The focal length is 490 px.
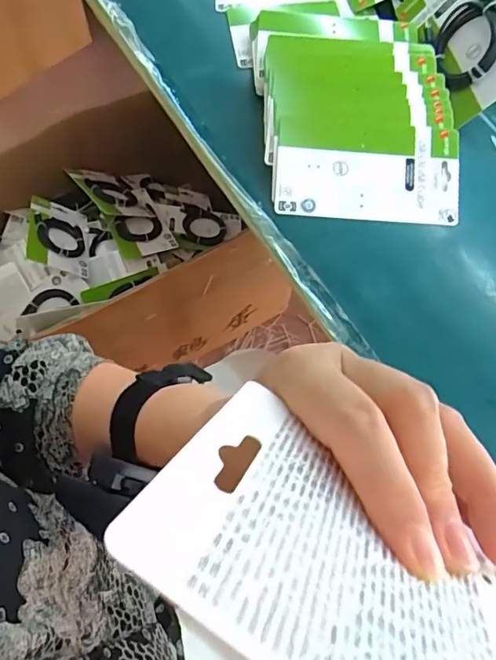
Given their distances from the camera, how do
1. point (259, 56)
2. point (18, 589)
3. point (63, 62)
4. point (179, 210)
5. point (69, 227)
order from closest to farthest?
1. point (18, 589)
2. point (259, 56)
3. point (69, 227)
4. point (179, 210)
5. point (63, 62)

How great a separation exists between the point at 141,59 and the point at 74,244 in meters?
0.36

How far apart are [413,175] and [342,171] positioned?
0.07 m

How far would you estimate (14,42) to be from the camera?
139.2 cm

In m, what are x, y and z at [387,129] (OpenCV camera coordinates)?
(0.141, -0.203, 0.496)

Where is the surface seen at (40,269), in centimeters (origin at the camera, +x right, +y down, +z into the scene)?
(-34.3, -10.1, 81.0)

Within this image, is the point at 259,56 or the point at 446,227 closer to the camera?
the point at 446,227

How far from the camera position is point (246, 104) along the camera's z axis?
53.6 centimetres

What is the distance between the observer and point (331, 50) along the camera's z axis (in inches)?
20.43

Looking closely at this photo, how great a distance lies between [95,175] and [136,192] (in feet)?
0.33

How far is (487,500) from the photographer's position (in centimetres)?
15.6

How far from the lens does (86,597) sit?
11.77 inches

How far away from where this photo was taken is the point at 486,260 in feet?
1.55

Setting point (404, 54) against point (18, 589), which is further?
point (404, 54)

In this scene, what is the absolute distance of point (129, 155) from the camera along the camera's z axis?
3.044 ft

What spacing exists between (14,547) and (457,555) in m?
0.20

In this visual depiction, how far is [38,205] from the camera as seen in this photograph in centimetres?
86.6

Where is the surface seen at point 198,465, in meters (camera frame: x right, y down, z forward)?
(-0.012, 0.034, 0.125)

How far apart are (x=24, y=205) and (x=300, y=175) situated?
0.63 meters

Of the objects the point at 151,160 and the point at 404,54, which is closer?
the point at 404,54

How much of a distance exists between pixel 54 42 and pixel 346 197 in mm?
1359

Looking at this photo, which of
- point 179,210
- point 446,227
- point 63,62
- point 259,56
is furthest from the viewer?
point 63,62

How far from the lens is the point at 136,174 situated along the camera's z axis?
1.05m
